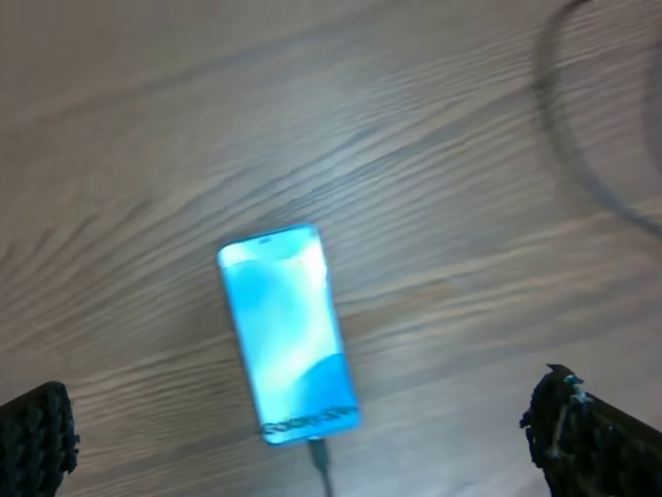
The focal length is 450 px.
Along the camera's viewing axis, the phone at 276,274 is 13.4 inches out.
Measured end to end, the phone at 276,274 is approximately 6.2 inches.
Side to side, the width of the phone at 276,274 is about 3.0 inches.
